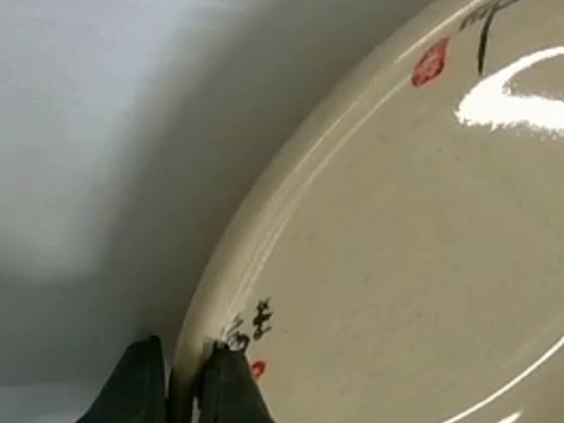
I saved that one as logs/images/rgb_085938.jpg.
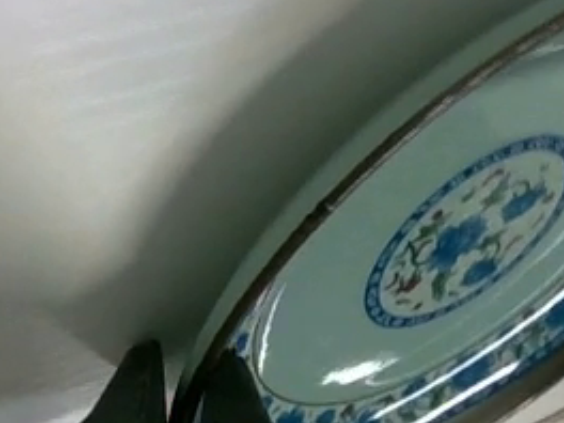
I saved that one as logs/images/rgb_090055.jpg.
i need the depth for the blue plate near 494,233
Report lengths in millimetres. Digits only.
181
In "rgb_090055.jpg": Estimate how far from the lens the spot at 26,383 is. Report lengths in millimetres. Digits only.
136
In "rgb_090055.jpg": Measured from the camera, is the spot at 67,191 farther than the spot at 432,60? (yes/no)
no
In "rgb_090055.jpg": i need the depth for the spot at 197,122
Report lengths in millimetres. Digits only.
115
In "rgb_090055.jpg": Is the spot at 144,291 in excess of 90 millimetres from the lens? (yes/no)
yes
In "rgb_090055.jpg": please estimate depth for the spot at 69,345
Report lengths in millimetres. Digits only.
135
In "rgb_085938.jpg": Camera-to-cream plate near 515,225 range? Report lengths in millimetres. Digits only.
174
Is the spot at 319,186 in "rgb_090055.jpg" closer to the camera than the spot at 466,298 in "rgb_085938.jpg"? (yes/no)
yes
